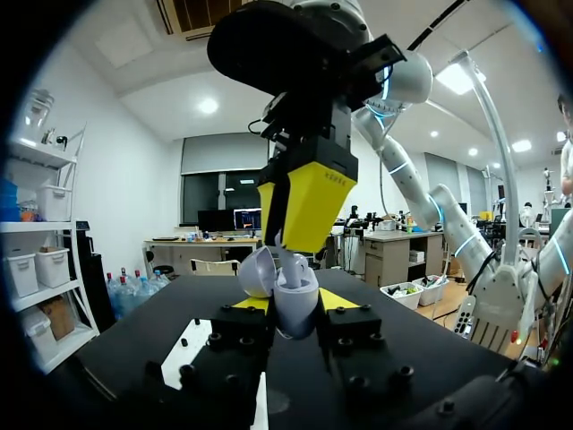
A string stretched from the spot at (173,226) to the earbud case at (295,300) would measure 3.29 m.
In this image, the depth of the spot at (173,226) is roughly 2.67 m.
Of the spot at (175,150) and the earbud case at (295,300), the more distant from the viewpoint is the spot at (175,150).
Between the spot at (235,263) and the spot at (289,279), the greater distance from the camera belongs to the spot at (235,263).
Measured from the camera, the spot at (206,260) is 2.68 m away.
